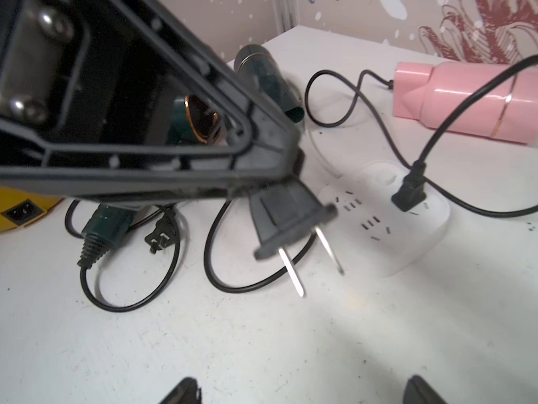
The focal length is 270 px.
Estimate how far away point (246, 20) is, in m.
0.602
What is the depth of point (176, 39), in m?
0.075
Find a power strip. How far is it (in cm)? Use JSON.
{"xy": [377, 237], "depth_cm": 22.1}
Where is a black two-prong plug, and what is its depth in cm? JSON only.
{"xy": [289, 213], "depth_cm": 7.8}
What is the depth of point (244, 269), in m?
0.258
